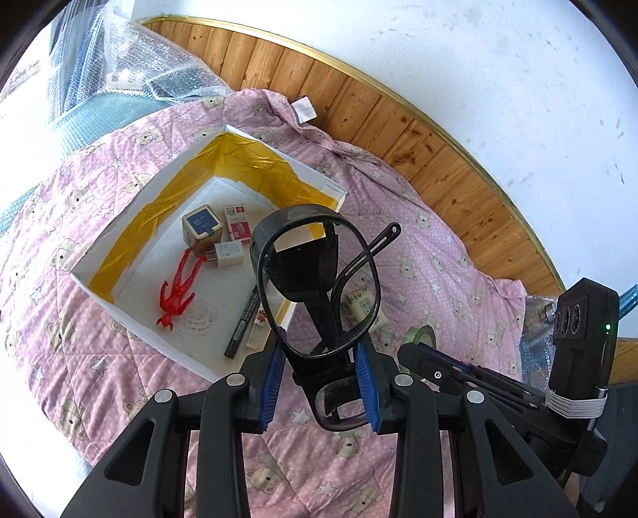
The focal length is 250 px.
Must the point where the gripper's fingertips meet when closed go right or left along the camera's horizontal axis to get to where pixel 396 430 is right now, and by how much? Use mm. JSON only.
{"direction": "right", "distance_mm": 26}

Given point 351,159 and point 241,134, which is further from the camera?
point 351,159

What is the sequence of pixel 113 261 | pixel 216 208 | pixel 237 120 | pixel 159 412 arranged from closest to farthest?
pixel 159 412, pixel 113 261, pixel 216 208, pixel 237 120

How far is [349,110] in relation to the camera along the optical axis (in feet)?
1.64

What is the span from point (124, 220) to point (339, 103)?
0.53 meters

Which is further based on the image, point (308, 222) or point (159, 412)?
point (308, 222)

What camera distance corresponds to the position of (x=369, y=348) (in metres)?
0.10

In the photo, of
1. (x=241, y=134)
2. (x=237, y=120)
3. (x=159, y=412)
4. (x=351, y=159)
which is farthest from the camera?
(x=351, y=159)

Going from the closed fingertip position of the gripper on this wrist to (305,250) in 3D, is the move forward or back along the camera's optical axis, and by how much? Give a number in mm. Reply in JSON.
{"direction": "back", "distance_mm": 30}

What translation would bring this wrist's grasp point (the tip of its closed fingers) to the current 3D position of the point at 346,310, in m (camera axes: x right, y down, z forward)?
(0.045, 0.032, 0.260)

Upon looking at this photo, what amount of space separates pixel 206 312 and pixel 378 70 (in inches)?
23.18

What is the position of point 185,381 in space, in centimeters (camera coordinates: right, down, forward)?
(-16.9, 14.2, 25.3)

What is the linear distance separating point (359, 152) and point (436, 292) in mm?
385

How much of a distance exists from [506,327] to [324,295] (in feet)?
2.55

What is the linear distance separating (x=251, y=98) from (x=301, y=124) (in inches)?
5.82

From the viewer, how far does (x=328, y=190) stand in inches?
14.27

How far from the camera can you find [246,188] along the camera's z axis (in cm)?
41.0

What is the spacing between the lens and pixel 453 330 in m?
0.49

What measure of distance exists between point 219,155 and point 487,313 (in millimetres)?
765

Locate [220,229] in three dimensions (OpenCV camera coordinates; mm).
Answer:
(-137, -56, 319)

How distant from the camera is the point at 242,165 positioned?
1.208 feet

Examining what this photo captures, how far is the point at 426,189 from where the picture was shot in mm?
571

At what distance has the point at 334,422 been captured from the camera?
0.13 meters

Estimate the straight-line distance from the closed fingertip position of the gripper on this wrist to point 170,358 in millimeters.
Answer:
136

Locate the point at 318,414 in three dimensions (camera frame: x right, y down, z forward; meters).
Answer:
(0.000, 0.084, 0.123)

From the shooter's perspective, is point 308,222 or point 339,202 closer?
point 308,222

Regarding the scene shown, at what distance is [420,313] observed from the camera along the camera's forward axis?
1.544 feet
